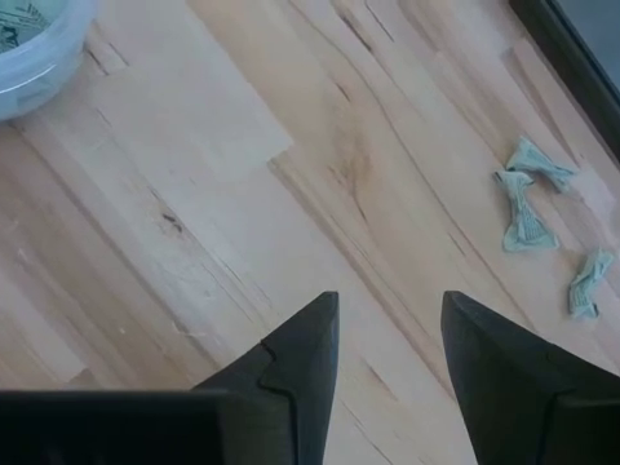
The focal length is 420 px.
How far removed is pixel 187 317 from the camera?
181 mm

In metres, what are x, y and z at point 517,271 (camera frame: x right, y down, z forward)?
(0.129, 0.024, 0.247)

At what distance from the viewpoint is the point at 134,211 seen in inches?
7.27

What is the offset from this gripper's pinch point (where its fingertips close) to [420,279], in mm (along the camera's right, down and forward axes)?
(39, 6, 115)

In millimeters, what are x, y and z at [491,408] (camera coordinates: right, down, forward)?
(33, 33, 74)

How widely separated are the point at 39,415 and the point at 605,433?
58 millimetres

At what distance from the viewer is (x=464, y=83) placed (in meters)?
0.27

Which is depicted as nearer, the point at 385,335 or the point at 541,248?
the point at 385,335

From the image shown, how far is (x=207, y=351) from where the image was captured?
18.0 centimetres

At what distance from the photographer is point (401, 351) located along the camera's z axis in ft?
0.69

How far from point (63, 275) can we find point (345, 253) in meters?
0.12

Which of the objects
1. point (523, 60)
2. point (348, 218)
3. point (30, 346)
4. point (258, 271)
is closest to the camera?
point (30, 346)

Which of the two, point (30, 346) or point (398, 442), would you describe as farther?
point (398, 442)

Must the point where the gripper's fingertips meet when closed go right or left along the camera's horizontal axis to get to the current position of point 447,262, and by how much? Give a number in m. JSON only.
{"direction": "right", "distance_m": 0.057}

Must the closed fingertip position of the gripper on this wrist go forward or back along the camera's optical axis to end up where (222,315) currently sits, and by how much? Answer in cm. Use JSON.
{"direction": "forward", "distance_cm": 7.8}

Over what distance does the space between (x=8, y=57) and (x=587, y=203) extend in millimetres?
330

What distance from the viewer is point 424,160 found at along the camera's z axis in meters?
0.24

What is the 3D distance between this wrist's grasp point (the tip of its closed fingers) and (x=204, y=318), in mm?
102

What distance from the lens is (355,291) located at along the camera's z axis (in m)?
0.21

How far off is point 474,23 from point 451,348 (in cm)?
27.6

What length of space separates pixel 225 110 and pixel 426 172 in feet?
0.39

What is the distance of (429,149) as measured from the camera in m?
0.25

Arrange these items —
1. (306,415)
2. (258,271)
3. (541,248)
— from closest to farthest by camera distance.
(306,415), (258,271), (541,248)

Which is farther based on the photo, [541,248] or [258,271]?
[541,248]

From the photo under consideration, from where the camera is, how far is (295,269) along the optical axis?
20.1 cm

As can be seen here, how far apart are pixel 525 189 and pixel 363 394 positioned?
0.568ft

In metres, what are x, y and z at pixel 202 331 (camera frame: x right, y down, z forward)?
(-0.045, 0.042, 0.181)
